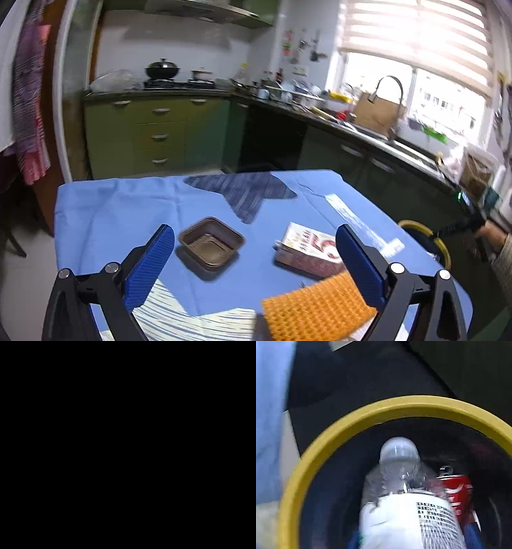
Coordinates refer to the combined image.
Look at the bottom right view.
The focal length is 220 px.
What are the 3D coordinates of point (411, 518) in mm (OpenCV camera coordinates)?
(12, 33, 93)

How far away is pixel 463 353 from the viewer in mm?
613

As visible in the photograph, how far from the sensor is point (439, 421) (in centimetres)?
19.4

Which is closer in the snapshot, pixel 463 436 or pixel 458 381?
pixel 463 436

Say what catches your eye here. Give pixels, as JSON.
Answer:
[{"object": "red can", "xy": [457, 490]}]

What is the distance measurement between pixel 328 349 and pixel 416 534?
0.413 metres

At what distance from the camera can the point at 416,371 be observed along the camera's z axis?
105.9cm

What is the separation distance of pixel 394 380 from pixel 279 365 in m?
0.896

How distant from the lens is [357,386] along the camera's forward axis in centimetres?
111.8

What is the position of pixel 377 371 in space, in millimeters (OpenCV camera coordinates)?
(-41, -403, 1127)

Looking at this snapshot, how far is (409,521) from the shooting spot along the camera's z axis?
0.091 meters

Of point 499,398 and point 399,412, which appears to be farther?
point 499,398

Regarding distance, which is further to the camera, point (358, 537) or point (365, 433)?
point (365, 433)

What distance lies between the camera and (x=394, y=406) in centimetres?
19.0

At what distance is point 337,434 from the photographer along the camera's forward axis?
0.626ft

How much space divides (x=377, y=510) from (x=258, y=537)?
4.42 inches

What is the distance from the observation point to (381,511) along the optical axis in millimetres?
100

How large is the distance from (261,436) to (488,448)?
8.36 inches
